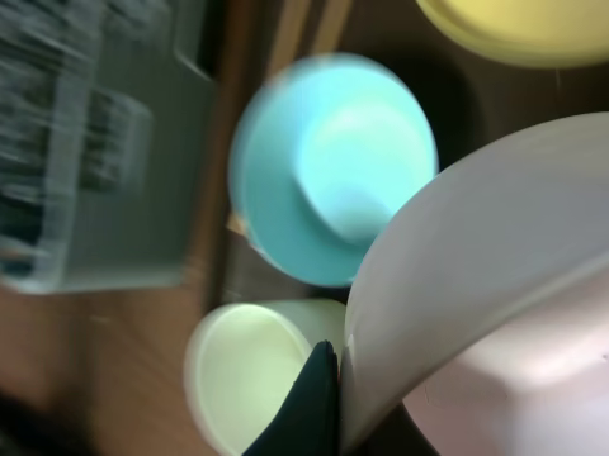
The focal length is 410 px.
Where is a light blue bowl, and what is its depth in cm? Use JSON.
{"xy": [333, 160], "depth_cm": 26.5}
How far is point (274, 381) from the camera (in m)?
0.221
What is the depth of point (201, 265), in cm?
32.1
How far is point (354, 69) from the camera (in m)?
0.215
